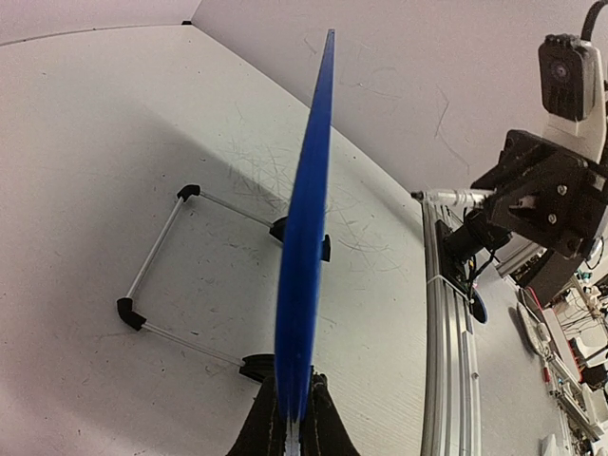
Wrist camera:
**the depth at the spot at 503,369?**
46.7 cm.

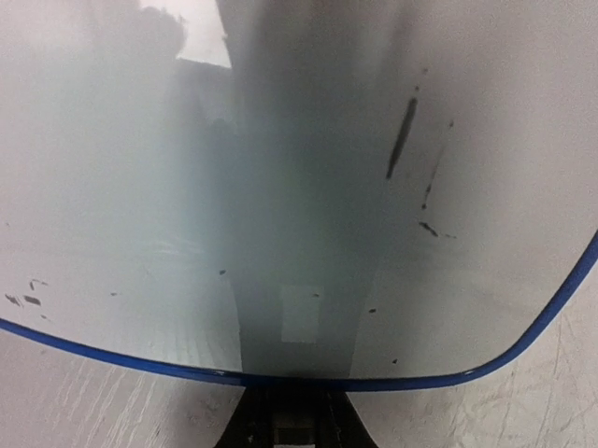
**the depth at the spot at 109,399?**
9.1 cm.

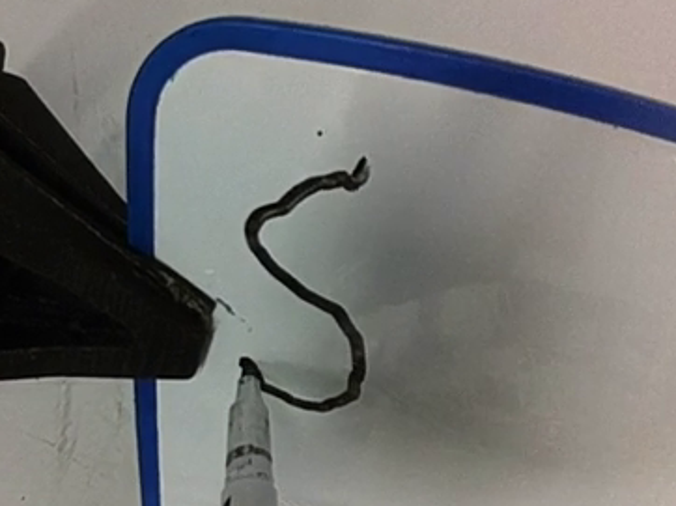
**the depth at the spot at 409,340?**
12.8 cm.

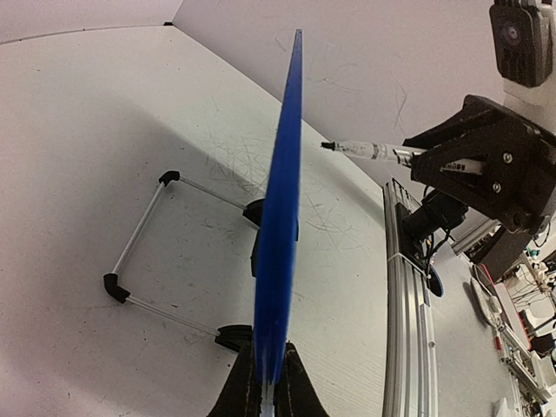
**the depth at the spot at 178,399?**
17.6 cm.

